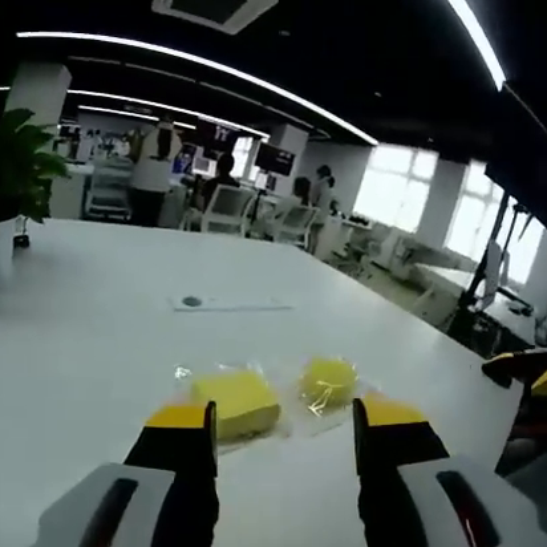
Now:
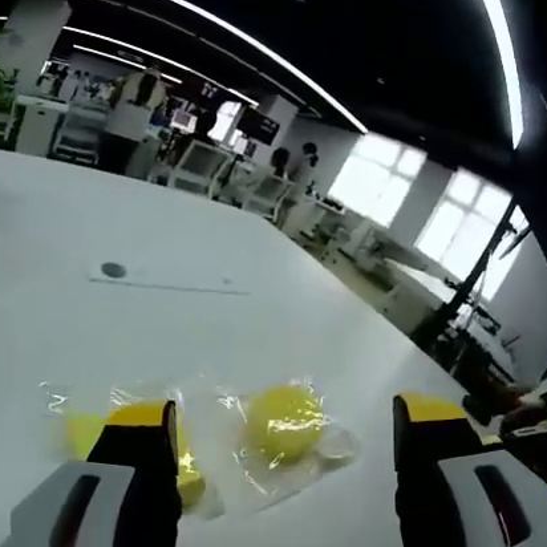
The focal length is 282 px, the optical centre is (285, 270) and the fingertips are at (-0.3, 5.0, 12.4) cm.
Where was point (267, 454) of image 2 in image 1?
[318, 396]
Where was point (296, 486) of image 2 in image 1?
[340, 420]
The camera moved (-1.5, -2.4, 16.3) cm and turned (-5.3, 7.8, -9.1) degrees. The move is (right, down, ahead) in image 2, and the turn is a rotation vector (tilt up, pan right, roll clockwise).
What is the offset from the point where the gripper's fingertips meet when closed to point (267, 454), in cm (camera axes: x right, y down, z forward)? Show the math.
In image 1: (318, 396)
Lens distortion: too large to triangulate
Depth ≈ 22.4 cm
Right of the camera ≈ -1.7 cm
Down from the camera ≈ 17.3 cm
Offset = (right, down, depth) − fingertips = (-1.7, 17.3, 22.4) − (-0.3, 5.0, 12.4) = (-1.4, 12.3, 10.0) cm
Between the fingers? no
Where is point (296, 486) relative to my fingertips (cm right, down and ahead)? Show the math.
In image 1: (340, 420)
Lens distortion: too large to triangulate
Depth ≈ 21.0 cm
Right of the camera ≈ 1.0 cm
Down from the camera ≈ 20.5 cm
Offset = (right, down, depth) − fingertips = (1.0, 20.5, 21.0) − (-0.3, 5.0, 12.4) = (1.3, 15.5, 8.6) cm
Between the fingers? no
